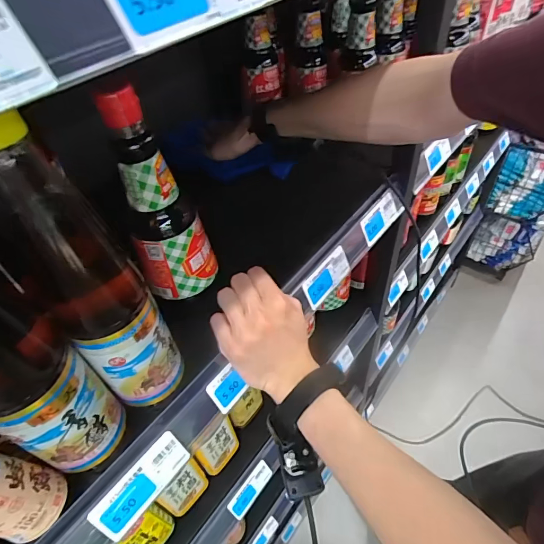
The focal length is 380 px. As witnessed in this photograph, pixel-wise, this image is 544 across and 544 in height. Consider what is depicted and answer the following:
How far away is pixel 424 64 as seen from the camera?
321mm

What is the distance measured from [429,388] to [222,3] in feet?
5.276

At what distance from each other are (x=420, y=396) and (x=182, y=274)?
1.391 m

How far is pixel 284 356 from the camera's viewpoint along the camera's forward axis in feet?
1.138

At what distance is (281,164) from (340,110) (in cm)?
18.1

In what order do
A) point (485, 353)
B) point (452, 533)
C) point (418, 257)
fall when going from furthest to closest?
point (485, 353) > point (418, 257) > point (452, 533)

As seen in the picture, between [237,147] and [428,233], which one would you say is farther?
[428,233]

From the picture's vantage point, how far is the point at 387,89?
34.3 centimetres

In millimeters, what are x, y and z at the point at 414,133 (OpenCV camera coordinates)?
(133, -129, 352)

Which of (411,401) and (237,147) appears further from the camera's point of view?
(411,401)

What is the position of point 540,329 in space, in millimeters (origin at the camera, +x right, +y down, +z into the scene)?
(1208, 259, 1706)

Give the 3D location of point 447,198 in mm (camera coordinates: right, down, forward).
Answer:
(444, -187, 959)

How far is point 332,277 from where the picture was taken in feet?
1.470

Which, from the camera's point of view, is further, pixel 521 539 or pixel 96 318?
pixel 521 539

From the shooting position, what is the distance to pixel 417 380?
1533 mm

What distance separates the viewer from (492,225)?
1829 mm

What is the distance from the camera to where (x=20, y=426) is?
8.45 inches

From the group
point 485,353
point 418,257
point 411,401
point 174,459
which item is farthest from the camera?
point 485,353

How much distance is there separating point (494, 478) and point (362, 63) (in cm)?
65.5

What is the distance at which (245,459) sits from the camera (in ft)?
1.887

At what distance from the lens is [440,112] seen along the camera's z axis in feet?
1.047

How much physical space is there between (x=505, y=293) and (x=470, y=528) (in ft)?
6.049

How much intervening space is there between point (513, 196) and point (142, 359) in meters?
1.727
